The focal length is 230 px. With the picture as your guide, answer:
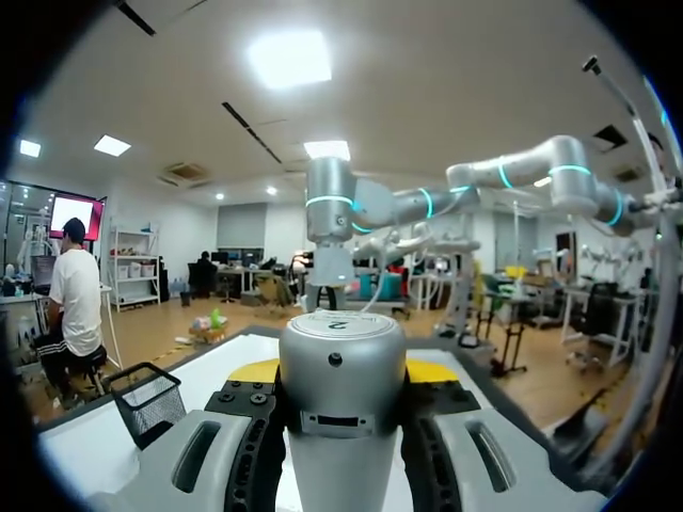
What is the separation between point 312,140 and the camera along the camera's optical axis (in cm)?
274.7

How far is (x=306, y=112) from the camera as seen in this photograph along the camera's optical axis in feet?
6.883

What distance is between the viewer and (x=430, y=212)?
1.976 ft

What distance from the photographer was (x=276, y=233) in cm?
512.1

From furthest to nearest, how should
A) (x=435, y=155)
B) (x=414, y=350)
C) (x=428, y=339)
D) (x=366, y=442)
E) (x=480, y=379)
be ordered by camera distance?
(x=435, y=155) → (x=428, y=339) → (x=414, y=350) → (x=480, y=379) → (x=366, y=442)

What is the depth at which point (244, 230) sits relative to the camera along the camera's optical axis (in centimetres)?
508.6

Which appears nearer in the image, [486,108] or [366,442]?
[366,442]

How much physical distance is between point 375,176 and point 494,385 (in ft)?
13.308

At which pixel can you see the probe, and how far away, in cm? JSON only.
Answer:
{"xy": [342, 373], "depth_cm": 6.8}

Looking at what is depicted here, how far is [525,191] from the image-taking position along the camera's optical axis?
3.330 meters

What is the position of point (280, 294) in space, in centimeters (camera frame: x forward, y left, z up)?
(358.4, 109.7, -50.7)

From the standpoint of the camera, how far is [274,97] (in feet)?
5.791

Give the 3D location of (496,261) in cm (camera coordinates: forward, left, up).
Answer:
(382.7, -300.0, 4.5)

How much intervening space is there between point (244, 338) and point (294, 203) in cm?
492.9

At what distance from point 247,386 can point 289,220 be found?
5330 millimetres

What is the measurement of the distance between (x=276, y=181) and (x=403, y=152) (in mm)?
2519

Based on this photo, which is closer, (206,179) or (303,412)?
(303,412)

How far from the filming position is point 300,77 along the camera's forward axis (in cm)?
144.7
